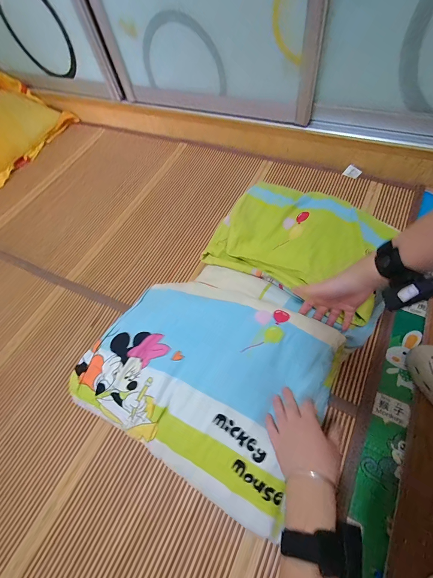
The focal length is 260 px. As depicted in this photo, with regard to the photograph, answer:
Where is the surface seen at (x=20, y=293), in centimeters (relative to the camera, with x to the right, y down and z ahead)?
(-59.1, 1.7, 82.8)

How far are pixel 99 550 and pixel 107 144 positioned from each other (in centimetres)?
126.3

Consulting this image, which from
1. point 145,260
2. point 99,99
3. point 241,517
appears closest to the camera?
point 241,517

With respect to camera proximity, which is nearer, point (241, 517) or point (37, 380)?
point (241, 517)

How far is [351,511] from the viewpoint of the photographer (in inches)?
16.91

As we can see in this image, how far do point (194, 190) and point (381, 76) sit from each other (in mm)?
633

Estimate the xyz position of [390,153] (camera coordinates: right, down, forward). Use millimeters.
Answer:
(475, -365, 702)

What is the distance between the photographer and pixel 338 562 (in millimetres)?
278

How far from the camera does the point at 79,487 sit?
65.1 centimetres

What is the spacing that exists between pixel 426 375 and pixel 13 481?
96.0cm

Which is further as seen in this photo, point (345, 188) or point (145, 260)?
point (145, 260)

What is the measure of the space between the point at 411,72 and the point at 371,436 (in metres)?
0.804

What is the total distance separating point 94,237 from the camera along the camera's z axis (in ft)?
3.103

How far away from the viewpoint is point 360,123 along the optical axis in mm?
720

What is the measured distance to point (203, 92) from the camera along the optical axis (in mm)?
879

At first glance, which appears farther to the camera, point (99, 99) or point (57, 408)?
point (99, 99)

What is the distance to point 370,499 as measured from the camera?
1.434 ft

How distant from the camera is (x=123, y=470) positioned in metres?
0.713

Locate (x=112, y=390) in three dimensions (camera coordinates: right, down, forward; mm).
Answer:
(-184, 183, 467)

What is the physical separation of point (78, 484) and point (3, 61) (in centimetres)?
161.2

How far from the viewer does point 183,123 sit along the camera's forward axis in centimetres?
100.4

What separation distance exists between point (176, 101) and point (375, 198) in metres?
0.737

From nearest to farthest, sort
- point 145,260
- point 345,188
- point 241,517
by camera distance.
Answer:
point 241,517
point 345,188
point 145,260
